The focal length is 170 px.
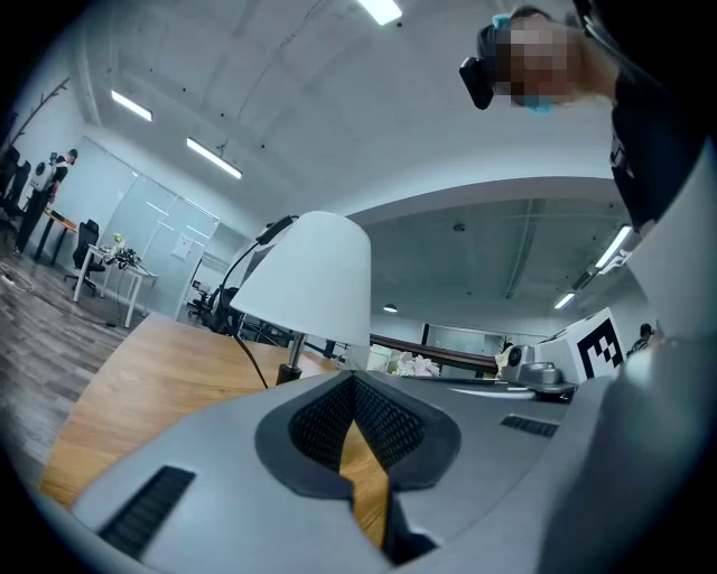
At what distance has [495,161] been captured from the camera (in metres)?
1.035

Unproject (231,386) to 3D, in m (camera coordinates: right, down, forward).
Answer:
(-0.310, 0.242, 0.321)

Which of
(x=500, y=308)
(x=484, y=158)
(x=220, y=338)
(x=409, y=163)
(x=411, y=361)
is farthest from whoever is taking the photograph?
(x=500, y=308)

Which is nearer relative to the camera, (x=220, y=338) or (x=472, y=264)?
(x=220, y=338)

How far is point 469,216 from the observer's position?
218.2 cm

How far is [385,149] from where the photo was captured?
1.919m

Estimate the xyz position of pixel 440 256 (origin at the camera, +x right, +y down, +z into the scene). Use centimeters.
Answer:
(163.6, -62.0, 314.0)

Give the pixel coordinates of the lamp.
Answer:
(312, 280)

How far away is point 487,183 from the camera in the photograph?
1.006m

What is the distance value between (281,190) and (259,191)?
0.502 meters

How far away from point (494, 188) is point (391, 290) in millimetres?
3940

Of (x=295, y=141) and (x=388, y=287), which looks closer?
(x=295, y=141)

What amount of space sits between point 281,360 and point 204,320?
99.10 inches

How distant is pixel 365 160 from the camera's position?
2.185 meters

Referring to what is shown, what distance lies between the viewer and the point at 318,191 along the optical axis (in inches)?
117.46

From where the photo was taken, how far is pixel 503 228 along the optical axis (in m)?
2.089

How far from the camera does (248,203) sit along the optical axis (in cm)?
328.6

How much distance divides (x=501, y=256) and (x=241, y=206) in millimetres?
5677
